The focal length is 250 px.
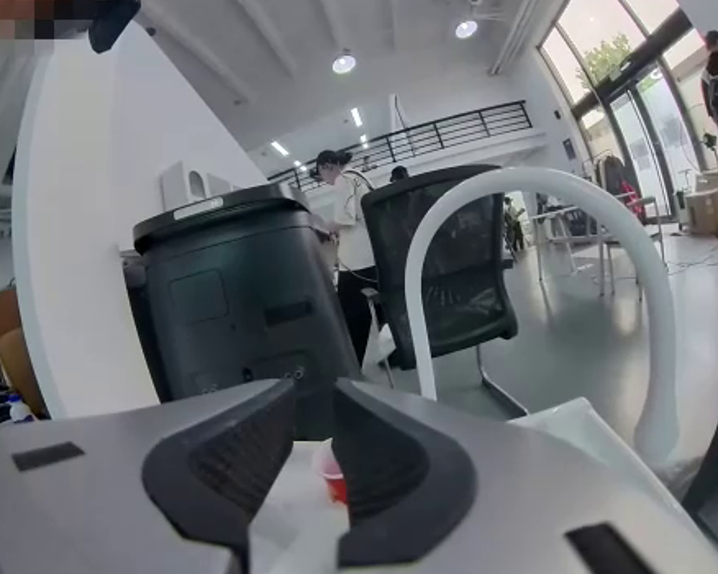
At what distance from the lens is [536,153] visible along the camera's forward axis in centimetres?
460.4

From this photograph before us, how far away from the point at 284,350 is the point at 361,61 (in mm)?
6504

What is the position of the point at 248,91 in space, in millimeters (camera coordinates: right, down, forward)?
(-2503, -4630, 4403)

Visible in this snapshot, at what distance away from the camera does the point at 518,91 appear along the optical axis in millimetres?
4251

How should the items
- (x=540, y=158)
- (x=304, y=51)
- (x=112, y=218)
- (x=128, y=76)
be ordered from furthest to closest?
(x=540, y=158), (x=304, y=51), (x=128, y=76), (x=112, y=218)

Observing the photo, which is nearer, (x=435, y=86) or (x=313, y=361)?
(x=313, y=361)

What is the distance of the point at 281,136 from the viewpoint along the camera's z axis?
17.744ft

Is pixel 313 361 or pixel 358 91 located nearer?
pixel 313 361

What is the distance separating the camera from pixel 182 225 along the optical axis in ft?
1.610

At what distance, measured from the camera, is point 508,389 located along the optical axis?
45.72 inches

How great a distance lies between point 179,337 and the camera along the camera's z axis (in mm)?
551

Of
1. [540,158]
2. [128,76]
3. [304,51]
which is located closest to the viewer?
[128,76]

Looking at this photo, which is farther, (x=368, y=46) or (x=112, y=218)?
(x=368, y=46)

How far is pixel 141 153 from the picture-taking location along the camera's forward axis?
4.409 feet

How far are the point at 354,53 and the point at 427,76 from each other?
5.878 ft

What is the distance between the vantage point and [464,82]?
4.588 m

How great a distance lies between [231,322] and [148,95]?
8.326ft

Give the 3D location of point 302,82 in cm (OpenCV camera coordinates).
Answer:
(-119.4, -478.3, 457.1)

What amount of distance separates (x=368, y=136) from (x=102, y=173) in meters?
6.589

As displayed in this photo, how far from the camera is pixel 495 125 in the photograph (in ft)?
15.474

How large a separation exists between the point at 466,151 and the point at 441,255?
17.952 ft

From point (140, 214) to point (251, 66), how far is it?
5.039 metres

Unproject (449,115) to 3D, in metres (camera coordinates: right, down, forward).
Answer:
(2.333, -4.040, 5.092)
